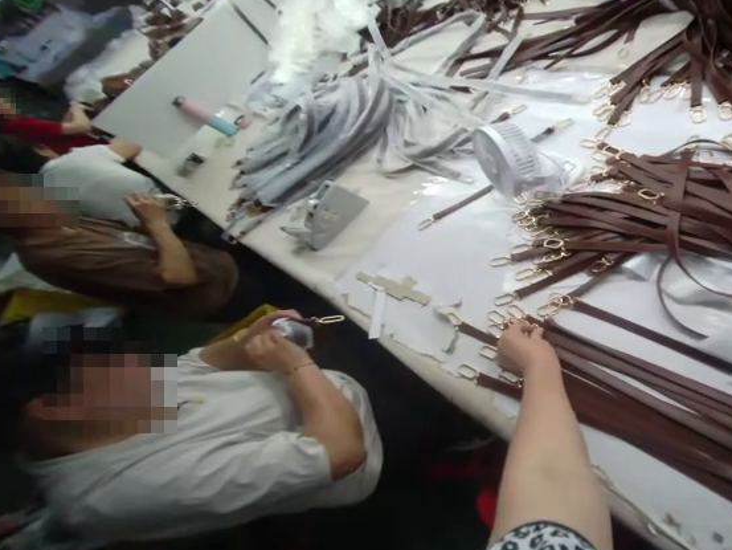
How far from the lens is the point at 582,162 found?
0.750 m

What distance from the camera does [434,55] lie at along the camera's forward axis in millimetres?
1363

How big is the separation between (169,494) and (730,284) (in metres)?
0.873

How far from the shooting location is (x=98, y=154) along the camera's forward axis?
2993 mm

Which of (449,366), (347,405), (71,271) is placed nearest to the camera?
(449,366)

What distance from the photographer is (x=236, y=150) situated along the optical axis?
6.857ft

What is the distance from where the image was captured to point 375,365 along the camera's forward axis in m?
1.314

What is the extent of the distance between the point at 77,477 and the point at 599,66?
4.426 ft

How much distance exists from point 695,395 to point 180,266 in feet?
5.094

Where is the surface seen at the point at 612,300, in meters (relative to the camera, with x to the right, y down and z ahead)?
(0.368, 0.054, 0.568)

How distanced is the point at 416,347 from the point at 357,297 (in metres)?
0.259

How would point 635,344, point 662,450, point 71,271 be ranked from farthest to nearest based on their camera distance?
point 71,271
point 635,344
point 662,450

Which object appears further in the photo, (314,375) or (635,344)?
(314,375)

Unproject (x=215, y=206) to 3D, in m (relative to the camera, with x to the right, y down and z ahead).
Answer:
(-0.512, -0.347, 1.919)

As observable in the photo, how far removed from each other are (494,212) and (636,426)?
0.599m

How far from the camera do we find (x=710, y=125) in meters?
0.592

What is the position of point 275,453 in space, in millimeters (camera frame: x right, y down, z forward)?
(-123, 365, 743)

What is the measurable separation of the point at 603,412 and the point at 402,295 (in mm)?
528

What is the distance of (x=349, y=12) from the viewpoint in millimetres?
1723

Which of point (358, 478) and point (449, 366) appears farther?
point (358, 478)

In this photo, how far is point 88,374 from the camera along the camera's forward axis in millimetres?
885

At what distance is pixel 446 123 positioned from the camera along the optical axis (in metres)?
1.136

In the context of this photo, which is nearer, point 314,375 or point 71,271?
point 314,375
